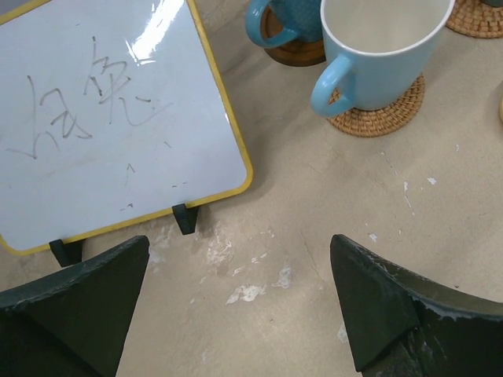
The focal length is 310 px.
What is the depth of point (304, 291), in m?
0.28
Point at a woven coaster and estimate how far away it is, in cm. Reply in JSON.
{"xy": [385, 118], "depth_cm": 28.8}
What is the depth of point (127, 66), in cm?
26.4
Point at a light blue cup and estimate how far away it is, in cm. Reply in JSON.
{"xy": [377, 47], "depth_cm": 28.2}
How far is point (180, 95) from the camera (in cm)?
26.8
